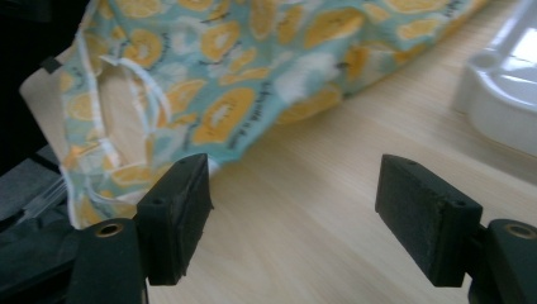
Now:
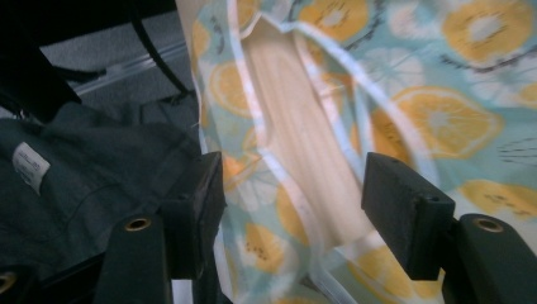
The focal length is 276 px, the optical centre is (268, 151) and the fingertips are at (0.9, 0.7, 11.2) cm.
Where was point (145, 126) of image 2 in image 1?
[43, 229]
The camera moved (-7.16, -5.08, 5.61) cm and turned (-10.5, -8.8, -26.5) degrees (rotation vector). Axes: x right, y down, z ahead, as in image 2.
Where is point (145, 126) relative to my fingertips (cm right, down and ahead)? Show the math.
Same point in image 1: (43, 229)
Lens distortion: small
Corrected for the turn = (43, 229) rotated by (10.5, 8.8, 26.5) degrees = (107, 86)
Disparity in y = 86 - 126 = -40 px
Pixels from centre = 86 - 151 = -65 px
Depth = (focal length * move down - pixels from centre * move ahead) / disparity = (276 * (-5.08) - (-65) * 5.61) / (-40) = (-1402.08 - (-364.65)) / (-40) = -1037.43 / (-40) = 25.9 cm
Right of the camera = (x - centre x) * depth / focal length = (145 - 268) * 25.9 / 276 = -11.5 cm
Down from the camera = (y - centre y) * depth / focal length = (126 - 151) * 25.9 / 276 = -2.3 cm
From the fingertips = (right, down, depth) - fingertips = (-11.5, -2.3, 25.9) - (0.9, 0.7, 11.2) = (-12.4, -3.0, 14.7) cm
Is that point where the fingertips would close? no
